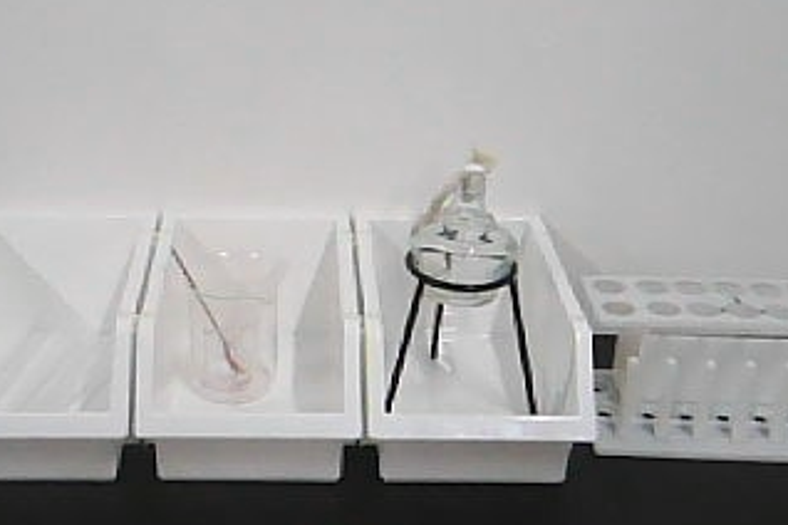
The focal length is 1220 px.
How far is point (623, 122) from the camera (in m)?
0.966
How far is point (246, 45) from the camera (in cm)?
95.0
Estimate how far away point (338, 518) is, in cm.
82.9
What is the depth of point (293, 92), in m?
0.964
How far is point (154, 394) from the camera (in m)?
0.963
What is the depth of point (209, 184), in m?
0.998
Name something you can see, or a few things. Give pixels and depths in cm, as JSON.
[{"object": "white test tube rack", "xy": [717, 367], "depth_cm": 93.3}, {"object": "glass beaker in bin", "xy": [231, 288], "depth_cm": 101.5}]
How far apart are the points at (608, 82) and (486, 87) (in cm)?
9.5
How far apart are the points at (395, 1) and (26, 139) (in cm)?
31.1
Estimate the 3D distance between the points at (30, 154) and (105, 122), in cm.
6.6
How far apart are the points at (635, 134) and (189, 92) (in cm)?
35.6
